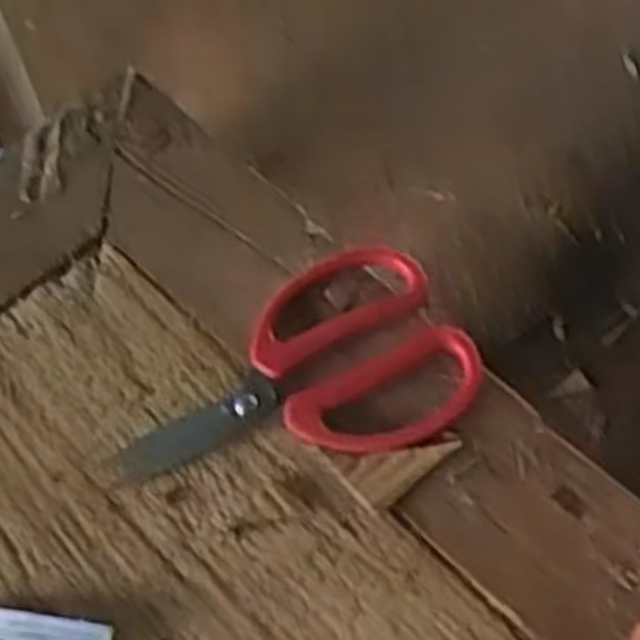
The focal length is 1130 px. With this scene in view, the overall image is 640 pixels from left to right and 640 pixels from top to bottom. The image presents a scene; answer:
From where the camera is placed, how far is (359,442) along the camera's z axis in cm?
53.7

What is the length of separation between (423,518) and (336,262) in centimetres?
13.8

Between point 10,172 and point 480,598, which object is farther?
point 10,172

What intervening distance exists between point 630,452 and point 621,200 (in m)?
0.31

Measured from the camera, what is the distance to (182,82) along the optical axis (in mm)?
1638

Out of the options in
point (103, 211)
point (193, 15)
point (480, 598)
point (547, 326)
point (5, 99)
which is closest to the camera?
point (480, 598)

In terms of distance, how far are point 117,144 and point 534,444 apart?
279mm

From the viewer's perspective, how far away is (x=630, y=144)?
1.43 metres

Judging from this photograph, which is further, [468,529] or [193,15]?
[193,15]

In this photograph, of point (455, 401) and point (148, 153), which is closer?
point (455, 401)

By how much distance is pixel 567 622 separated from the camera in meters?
0.51

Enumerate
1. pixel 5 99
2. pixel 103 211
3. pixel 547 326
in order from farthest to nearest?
pixel 547 326, pixel 5 99, pixel 103 211

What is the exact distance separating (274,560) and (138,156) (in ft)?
0.79

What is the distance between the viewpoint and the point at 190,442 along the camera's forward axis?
0.54 metres

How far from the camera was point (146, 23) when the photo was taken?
1.54 metres

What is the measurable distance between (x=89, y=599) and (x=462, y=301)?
0.87 meters

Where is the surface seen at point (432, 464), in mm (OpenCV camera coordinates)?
(54, 68, 538)

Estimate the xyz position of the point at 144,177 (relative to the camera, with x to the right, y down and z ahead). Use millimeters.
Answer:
(-96, -78, 615)

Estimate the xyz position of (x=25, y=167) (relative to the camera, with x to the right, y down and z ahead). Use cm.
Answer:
(-16.0, -8.3, 60.7)

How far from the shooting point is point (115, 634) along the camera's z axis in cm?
49.3

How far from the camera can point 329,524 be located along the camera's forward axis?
52.5 cm

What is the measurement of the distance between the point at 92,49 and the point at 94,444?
1127 millimetres

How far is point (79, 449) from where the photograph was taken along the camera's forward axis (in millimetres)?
538
